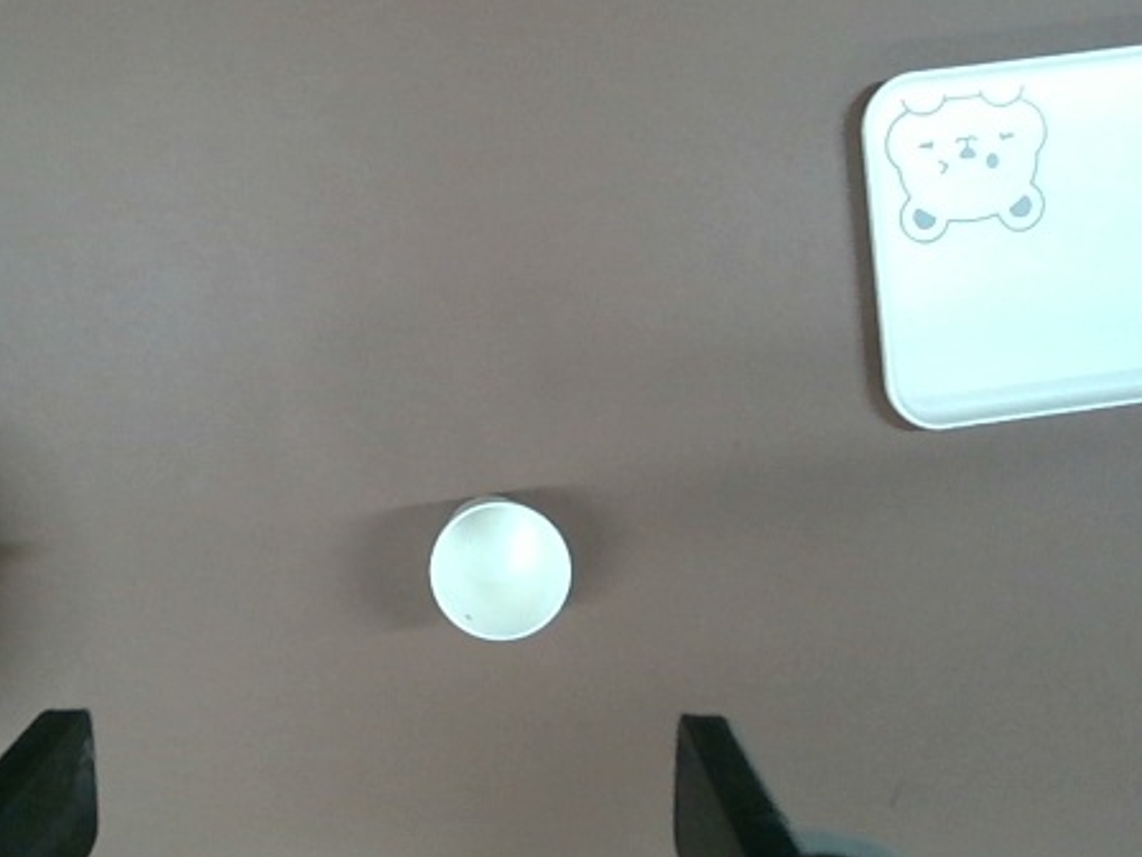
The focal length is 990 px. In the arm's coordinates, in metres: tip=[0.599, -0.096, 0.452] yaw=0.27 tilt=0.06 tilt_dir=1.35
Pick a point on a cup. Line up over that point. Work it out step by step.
Cup: at (503, 570)
Going straight down, the gripper lands at: (412, 466)
Gap right in the picture: about 0.053 m
Gap up in the picture: about -0.058 m
Picture right, in the arm's axes = (cos(yaw), sin(yaw)) = (cos(0.27), sin(0.27)) = (0.964, 0.267)
Picture up, in the arm's axes = (-sin(yaw), cos(yaw)) = (-0.267, 0.964)
Move = gap right * picture right + gap up * picture up = 0.053 * (0.964, 0.267) + (-0.058) * (-0.267, 0.964) = (0.067, -0.042) m
Target = tip + move = (0.599, -0.096) + (0.067, -0.042) = (0.666, -0.138) m
Length of the move = sqrt(0.067^2 + (-0.042)^2) = 0.079 m
Already lined up (within 0.02 m)? 0.079 >= 0.02, so no
